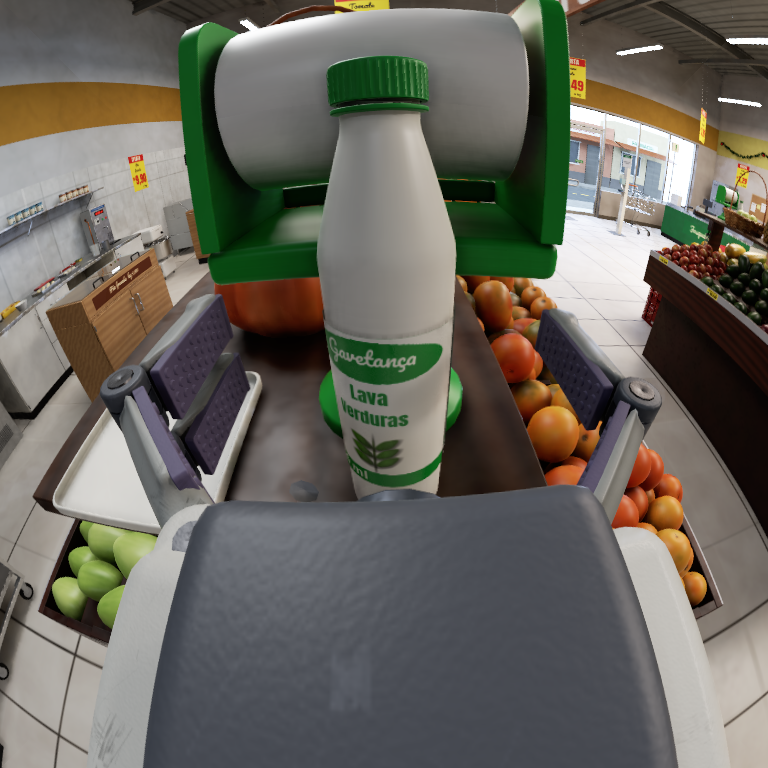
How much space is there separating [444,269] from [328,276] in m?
0.039

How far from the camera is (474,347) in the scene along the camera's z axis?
337mm

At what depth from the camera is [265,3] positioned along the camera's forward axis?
153.65 inches

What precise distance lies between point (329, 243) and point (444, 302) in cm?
4.5

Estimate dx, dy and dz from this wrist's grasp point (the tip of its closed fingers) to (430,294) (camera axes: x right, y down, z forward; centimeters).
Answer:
(1.4, -1.2, -1.4)

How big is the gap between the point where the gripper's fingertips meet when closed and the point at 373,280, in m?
0.026

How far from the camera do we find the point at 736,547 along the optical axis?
3.617 feet

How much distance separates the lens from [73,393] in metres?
2.427

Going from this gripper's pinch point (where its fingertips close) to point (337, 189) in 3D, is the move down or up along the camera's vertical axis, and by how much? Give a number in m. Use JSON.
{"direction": "up", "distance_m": 0.044}

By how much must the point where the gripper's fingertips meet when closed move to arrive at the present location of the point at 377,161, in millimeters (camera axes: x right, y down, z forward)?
(-3, -49, -38)

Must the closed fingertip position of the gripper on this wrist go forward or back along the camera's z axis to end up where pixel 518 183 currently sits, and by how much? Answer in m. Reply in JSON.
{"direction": "forward", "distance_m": 0.038}

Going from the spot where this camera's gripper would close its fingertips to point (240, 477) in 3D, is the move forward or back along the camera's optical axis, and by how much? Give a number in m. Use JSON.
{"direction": "forward", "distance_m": 0.096}

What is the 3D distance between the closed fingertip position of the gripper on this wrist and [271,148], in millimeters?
107

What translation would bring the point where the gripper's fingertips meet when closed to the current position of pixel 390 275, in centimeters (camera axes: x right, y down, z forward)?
(0.1, -1.6, -2.3)

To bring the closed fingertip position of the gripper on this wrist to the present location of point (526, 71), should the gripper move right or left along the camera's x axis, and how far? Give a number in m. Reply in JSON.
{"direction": "right", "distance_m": 0.058}

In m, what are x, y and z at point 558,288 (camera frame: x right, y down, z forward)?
(1.875, -1.026, 3.471)

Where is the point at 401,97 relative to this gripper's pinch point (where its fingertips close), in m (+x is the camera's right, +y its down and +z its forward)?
(0.004, -0.066, -0.049)

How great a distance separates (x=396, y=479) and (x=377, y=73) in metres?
0.166

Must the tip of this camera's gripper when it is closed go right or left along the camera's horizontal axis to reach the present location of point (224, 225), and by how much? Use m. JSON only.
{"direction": "left", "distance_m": 0.084}

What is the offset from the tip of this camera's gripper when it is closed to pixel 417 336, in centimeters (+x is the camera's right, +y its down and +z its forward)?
(1.0, 0.2, -0.8)
